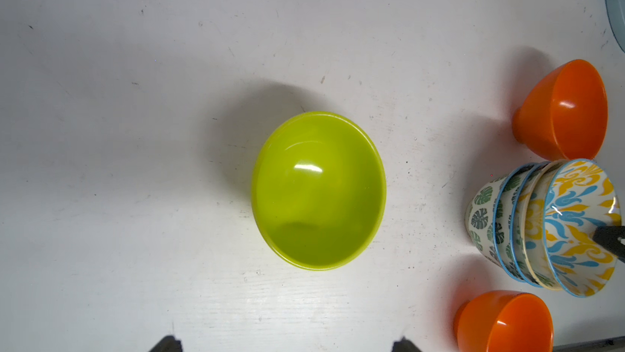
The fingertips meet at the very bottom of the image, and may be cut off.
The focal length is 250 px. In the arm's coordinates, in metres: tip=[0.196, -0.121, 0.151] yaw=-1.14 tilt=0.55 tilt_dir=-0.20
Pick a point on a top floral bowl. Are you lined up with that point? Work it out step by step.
Top floral bowl: pixel (577, 219)
Where the gripper would land: (236, 261)
Gap right in the picture ≈ 0.351 m
Gap up in the picture ≈ 0.029 m
Picture right, in the arm's axes = (cos(yaw), sin(yaw)) = (cos(-1.14), sin(-1.14)) = (0.418, -0.909)
Picture up, in the arm's axes = (-sin(yaw), cos(yaw)) = (0.909, 0.418)
Move = gap right · picture right + gap up · picture up = 0.351 · (0.418, -0.909) + 0.029 · (0.909, 0.418) = (0.173, -0.307) m
Target = tip + move = (0.196, -0.121) + (0.173, -0.307) = (0.369, -0.428) m
Distance to move = √(0.173² + (-0.307)²) = 0.352 m
Lined up (within 0.02 m)? 0.352 ≥ 0.02, so no
